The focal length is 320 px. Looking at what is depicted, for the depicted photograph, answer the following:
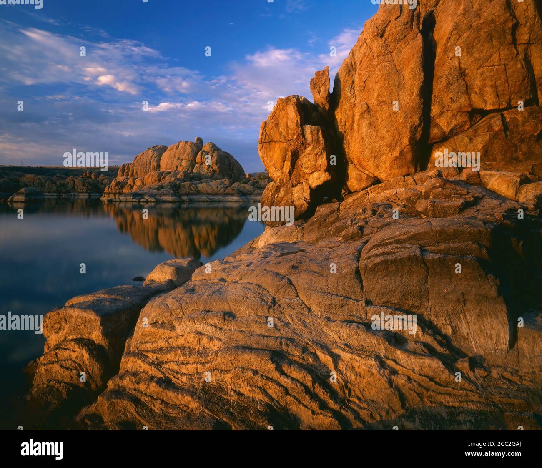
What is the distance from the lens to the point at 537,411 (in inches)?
256

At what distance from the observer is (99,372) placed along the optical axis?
9.62m

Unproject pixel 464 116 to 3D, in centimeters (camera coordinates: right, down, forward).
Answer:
(843, -512, 1413)

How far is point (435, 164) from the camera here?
48.1 ft

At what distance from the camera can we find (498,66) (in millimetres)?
12883

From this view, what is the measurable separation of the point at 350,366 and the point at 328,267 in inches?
115

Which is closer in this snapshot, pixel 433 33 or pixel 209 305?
pixel 209 305

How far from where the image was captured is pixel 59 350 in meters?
9.98

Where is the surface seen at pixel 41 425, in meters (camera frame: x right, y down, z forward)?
(-6.22, 5.19, 8.77)

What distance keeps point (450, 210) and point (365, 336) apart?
213 inches

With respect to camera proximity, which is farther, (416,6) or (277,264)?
(416,6)

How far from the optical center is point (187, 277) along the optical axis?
547 inches

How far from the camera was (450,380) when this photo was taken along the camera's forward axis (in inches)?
276

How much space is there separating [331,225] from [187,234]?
30438 mm

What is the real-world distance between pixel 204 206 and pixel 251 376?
7008 cm

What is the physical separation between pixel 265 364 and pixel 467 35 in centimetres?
1497

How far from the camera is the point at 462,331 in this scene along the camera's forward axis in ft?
25.7

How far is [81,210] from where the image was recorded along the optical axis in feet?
220

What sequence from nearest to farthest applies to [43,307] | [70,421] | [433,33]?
[70,421] → [433,33] → [43,307]

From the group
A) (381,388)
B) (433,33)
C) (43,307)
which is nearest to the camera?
(381,388)

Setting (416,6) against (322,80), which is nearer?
(416,6)

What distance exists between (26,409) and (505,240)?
1457 centimetres

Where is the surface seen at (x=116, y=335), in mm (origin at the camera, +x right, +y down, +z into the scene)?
(-4834, 3169, 10109)
